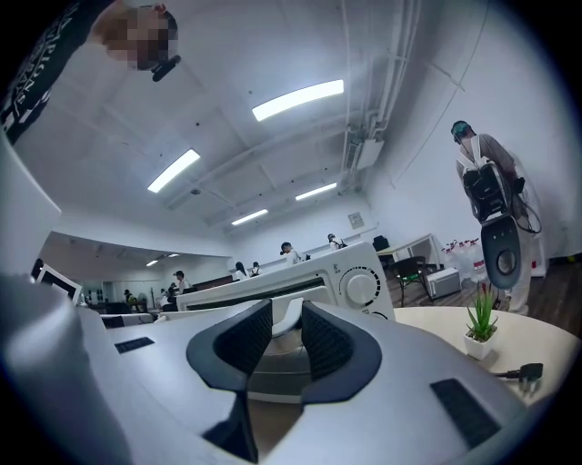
Checking: how far is point <271, 279> from my camera right now? (in cm)
20
Tell me how far it is between point <394, 180> and point <282, 281>. (in cm)
380
From where the camera is, is point <283, 239> the more distant one compared to point <205, 242>? (Y/N)
Y
How much distance separates the camera from point <373, 166>? (in cm)
332
What is the depth value of point <191, 273>? (in cm)
426
Of point <282, 281> and point <394, 180>, which has the smaller depth?
point <282, 281>
